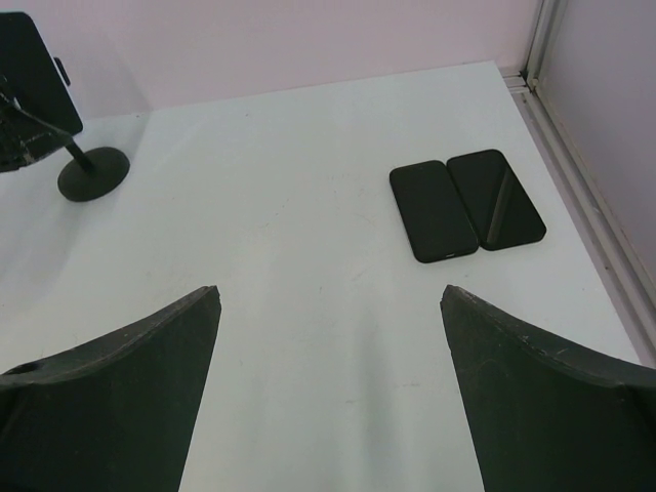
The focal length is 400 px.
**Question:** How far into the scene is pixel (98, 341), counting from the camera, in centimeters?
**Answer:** Roughly 9.3 cm

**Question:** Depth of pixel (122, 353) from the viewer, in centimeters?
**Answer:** Roughly 8.5 cm

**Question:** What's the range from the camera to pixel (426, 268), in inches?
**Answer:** Roughly 17.7 in

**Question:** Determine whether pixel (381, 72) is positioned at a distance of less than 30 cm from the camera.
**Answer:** Nope

